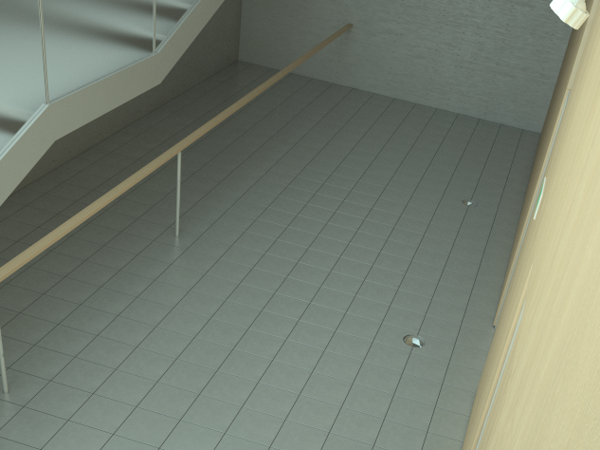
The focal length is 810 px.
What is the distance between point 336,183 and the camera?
944 centimetres

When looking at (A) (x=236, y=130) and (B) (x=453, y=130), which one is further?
(B) (x=453, y=130)

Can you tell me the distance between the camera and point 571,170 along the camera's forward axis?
9.20 ft

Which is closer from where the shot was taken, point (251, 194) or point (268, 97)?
point (251, 194)

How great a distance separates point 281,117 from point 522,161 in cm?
323

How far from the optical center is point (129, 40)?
255 inches

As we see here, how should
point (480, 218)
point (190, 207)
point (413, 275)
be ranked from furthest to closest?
1. point (480, 218)
2. point (190, 207)
3. point (413, 275)

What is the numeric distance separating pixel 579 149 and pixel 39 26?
3729 millimetres

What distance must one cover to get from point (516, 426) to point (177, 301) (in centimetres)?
508

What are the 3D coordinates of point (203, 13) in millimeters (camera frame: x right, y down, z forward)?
(-819, -1751, 7626)

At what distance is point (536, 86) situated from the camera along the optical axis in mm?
11973

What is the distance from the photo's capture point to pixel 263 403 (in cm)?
563

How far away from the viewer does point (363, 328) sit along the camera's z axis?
6723mm

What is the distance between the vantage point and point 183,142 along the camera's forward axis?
7503mm

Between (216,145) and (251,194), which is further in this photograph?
(216,145)

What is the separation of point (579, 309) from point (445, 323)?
5658mm

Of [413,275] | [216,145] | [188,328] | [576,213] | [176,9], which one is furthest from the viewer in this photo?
[216,145]

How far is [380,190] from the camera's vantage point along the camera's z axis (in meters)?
9.44

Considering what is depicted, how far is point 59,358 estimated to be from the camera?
19.2 ft

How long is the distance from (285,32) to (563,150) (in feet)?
31.2

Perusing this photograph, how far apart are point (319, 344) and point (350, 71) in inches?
280

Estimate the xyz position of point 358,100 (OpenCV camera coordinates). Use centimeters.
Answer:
(86, -173, 1234)

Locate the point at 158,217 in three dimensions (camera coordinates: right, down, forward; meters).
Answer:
(-1.35, -0.04, 8.08)
